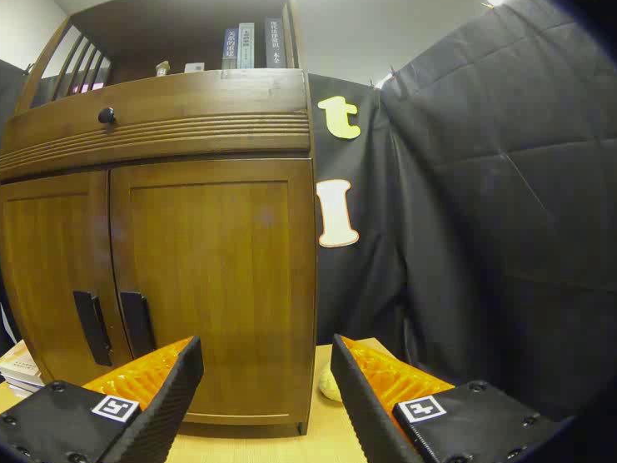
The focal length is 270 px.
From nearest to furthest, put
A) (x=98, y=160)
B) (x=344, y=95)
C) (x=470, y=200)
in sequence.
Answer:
(x=98, y=160)
(x=470, y=200)
(x=344, y=95)

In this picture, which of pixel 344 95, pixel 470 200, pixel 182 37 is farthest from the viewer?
pixel 344 95

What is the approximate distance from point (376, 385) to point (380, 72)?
1.671m

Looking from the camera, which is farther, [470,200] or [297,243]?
[470,200]

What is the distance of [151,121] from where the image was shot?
289 mm

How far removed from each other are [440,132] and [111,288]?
3.648ft

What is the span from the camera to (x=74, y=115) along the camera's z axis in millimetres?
254

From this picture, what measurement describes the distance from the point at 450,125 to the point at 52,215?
115.7cm

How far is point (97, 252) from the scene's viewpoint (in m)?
0.288

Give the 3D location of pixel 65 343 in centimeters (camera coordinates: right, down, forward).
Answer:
(-41.2, 23.1, 27.7)

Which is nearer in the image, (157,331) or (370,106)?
(157,331)

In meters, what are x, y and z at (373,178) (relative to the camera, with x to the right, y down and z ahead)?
(0.309, -0.277, 1.203)

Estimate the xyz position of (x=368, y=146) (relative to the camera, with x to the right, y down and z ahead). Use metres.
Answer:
(0.298, -0.453, 1.200)

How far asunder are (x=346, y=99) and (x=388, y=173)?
47.5 centimetres

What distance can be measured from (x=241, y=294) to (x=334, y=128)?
106.4 centimetres

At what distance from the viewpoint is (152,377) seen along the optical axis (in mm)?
87

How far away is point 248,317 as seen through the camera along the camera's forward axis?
0.341 m

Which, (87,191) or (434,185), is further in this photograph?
(434,185)

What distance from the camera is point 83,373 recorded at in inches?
11.32

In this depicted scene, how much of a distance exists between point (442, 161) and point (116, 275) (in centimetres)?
105.0

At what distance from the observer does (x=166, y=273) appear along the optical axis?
0.313 metres

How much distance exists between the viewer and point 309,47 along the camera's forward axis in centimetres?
119.0

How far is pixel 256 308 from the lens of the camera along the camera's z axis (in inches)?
13.42
